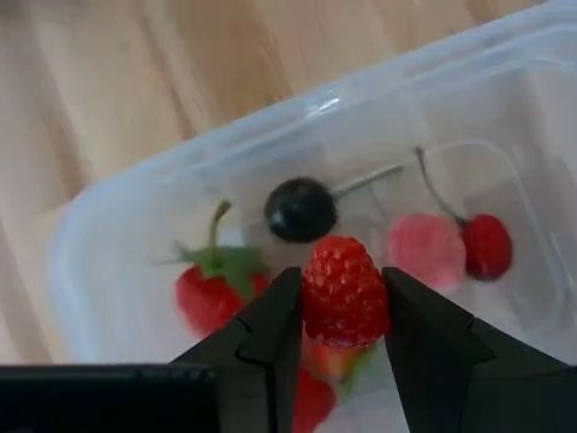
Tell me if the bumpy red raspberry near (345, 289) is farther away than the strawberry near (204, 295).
No
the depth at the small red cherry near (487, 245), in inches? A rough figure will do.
It's about 6 inches away.
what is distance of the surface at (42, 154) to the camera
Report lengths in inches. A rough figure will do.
Around 7 inches.
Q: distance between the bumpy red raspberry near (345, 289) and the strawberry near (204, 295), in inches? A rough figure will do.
Close to 3 inches.
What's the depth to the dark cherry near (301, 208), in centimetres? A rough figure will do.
Roughly 15 centimetres.
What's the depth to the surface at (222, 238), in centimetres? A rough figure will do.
About 16 centimetres.
